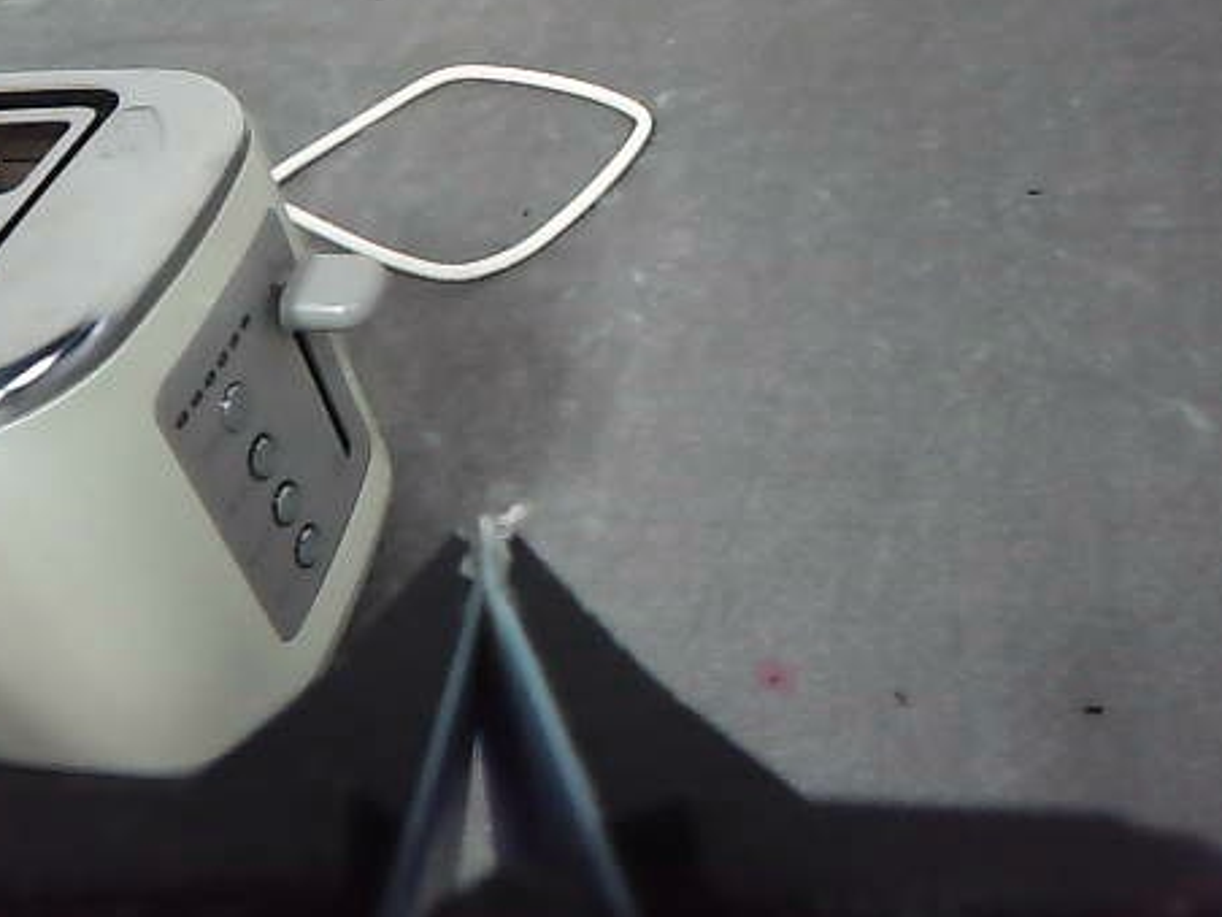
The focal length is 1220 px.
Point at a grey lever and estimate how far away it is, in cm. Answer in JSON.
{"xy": [331, 296], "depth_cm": 34.8}
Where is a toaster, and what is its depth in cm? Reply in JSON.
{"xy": [6, 458], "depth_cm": 28.2}
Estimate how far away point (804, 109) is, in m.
0.60
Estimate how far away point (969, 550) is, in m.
0.40
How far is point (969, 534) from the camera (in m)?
0.41
